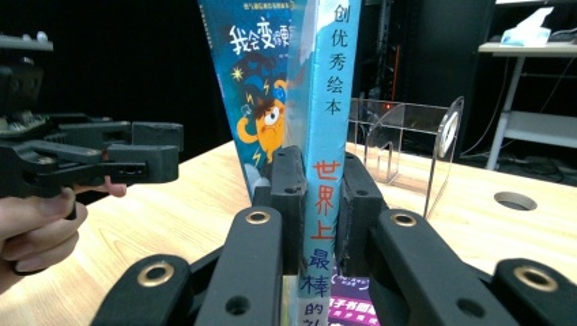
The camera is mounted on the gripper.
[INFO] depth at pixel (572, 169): 1696mm
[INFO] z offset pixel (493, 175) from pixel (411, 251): 425mm
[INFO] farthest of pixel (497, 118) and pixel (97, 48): pixel (497, 118)
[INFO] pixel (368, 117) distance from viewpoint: 490mm
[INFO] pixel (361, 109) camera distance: 492mm
